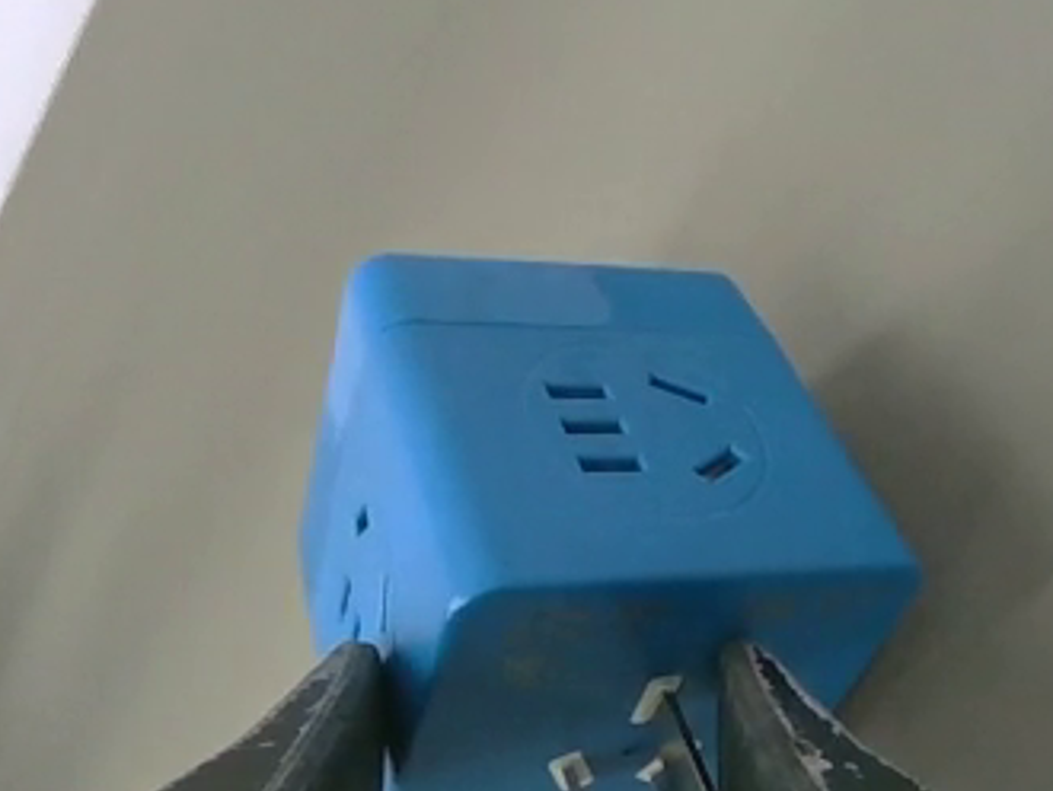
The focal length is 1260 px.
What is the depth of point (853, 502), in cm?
14.8
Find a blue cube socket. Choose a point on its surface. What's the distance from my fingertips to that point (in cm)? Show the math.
Where the fingertips would meet: at (558, 672), depth ≈ 14.9 cm
Blue cube socket: at (579, 489), depth ≈ 13.8 cm
Ahead = object depth - fingertip depth = 13.8 - 14.9 = -1.1 cm
Right of the fingertips ≈ 0.3 cm
Down from the fingertips ≈ -2.2 cm
Distance = √(ahead² + right² + down²) = √((-1.1)² + 0.3² + (-2.2)²) = 2.5 cm
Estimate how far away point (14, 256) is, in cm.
47.3
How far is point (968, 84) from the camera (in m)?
0.186
